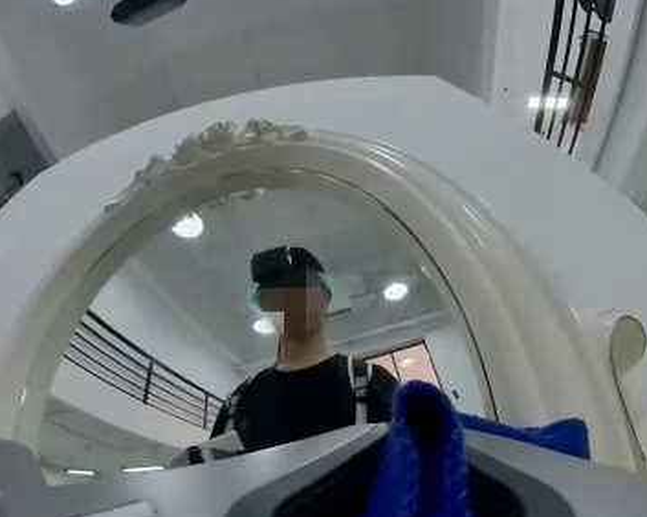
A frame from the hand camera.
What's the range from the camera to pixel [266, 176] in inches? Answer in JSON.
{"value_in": 15.3}
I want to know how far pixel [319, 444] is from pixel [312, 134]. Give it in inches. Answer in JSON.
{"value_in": 12.9}
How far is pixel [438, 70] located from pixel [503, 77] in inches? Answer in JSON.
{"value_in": 38.0}
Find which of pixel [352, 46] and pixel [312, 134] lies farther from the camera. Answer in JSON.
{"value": "pixel [352, 46]"}
